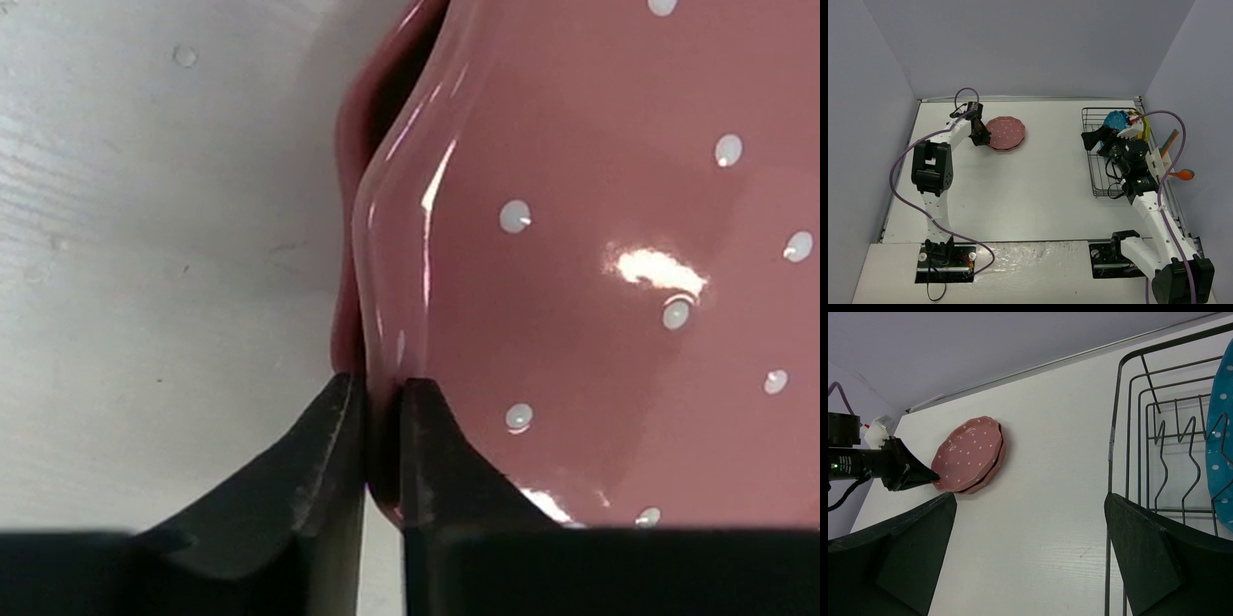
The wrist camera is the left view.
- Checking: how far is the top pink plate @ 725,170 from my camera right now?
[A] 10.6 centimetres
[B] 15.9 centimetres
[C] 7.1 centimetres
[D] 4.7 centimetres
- [B]
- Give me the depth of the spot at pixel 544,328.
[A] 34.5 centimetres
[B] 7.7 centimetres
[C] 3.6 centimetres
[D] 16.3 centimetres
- [D]
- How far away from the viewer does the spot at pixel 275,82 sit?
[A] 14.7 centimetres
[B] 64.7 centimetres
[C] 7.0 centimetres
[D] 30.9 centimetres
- [A]
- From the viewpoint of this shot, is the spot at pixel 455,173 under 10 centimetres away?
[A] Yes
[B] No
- [B]
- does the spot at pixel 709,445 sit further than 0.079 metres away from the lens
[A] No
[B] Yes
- [B]
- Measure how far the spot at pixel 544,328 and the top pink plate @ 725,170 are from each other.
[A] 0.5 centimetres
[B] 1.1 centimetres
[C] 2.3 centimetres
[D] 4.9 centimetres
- [D]
